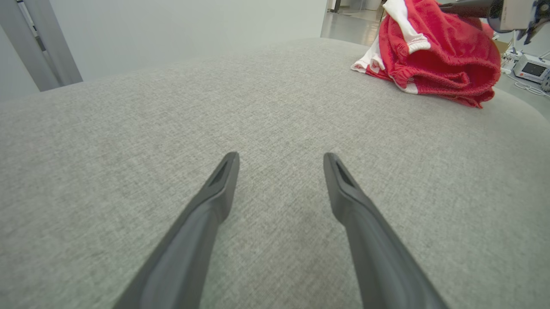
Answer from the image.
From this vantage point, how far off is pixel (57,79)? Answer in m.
0.393
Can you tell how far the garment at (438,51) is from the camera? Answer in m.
0.226
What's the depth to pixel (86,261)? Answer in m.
0.075
